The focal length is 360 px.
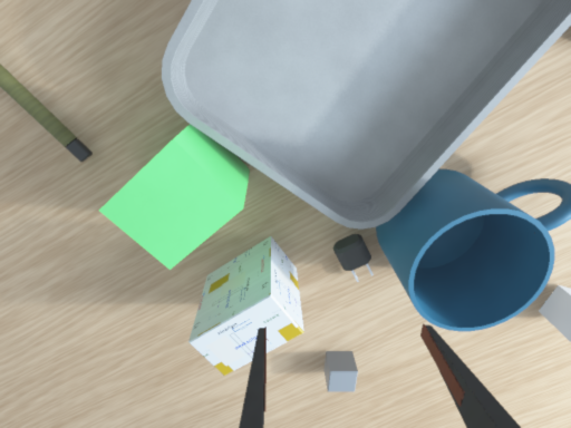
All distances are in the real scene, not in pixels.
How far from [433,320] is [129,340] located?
0.258 m

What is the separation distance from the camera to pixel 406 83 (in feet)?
0.789

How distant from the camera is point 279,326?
227 mm

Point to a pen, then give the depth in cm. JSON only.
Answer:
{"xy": [42, 115], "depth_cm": 23.4}

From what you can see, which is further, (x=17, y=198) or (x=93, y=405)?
(x=93, y=405)

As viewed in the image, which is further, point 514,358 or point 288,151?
point 514,358

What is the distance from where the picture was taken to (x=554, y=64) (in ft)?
0.794

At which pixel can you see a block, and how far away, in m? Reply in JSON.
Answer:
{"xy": [181, 196], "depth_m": 0.194}

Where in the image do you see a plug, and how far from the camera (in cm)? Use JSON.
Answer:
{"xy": [352, 253], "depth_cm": 27.6}

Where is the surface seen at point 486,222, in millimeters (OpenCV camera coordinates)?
(157, 7, 281)

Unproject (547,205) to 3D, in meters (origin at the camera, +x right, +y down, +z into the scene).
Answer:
(0.207, -0.007, 0.285)

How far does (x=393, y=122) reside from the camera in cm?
25.1

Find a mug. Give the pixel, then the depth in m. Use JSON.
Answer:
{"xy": [474, 252], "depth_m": 0.287}

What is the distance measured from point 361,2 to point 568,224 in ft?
0.789

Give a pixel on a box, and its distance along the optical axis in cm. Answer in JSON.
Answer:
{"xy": [248, 307], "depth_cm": 22.1}

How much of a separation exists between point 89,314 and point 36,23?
8.82 inches

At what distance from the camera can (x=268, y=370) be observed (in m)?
0.347

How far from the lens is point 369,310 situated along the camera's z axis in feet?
1.055

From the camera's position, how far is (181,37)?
0.192 m

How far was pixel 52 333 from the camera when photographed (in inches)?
12.56

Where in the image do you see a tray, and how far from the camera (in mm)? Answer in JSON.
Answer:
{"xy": [351, 87], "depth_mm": 240}

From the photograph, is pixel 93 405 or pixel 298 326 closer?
pixel 298 326

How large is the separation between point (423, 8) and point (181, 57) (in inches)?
5.95
